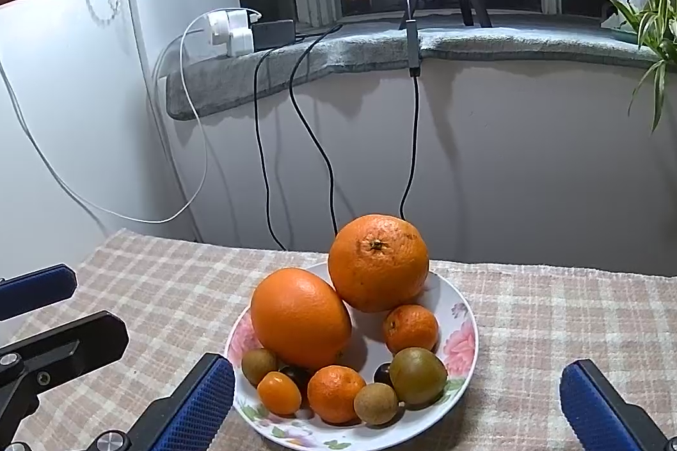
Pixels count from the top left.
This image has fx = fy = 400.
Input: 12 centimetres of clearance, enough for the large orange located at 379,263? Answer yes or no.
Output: yes
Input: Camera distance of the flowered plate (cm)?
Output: The z-distance from the camera to the flowered plate is 21.0 centimetres.
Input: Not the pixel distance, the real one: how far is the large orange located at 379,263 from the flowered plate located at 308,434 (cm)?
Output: distance from the large orange located at 379,263 to the flowered plate located at 308,434 is roughly 11.9 centimetres
